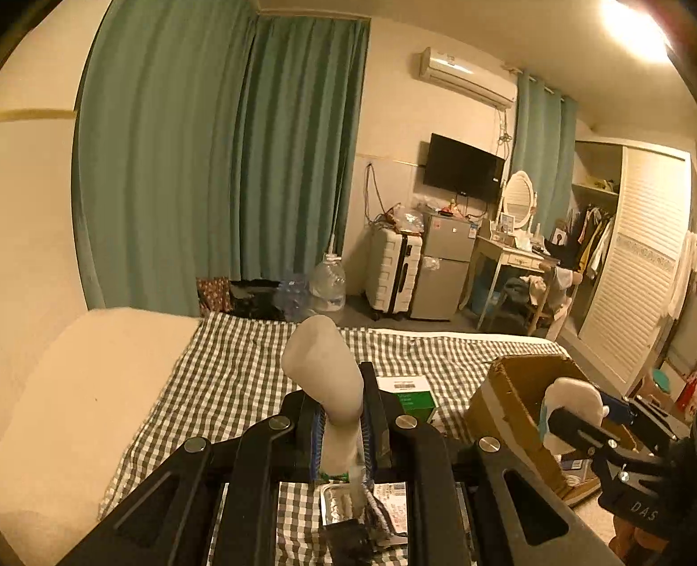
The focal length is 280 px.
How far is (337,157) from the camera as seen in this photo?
1.91m

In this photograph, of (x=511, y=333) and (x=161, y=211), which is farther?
(x=511, y=333)

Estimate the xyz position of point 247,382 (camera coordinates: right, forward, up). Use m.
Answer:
(-0.182, 0.448, -0.178)

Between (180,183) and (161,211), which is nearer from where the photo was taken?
(161,211)

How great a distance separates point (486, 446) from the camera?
0.06 meters

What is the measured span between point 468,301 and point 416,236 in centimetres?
93.8

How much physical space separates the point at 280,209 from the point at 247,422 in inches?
73.22

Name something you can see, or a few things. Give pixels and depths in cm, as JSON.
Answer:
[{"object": "frosted white plastic tube", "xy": [326, 374], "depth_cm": 7.9}]

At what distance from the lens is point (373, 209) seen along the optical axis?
6.739 ft

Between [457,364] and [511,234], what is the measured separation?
6.217 feet

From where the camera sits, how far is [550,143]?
1826 mm

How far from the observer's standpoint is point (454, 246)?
1826 millimetres

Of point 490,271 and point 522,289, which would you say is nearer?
point 522,289

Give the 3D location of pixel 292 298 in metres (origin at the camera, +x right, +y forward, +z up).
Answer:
(-0.352, 1.711, -0.099)

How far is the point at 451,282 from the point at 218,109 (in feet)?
6.57

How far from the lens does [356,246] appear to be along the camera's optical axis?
2147 mm

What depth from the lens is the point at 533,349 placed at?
0.67 m

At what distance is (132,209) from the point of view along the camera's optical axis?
2.395 feet
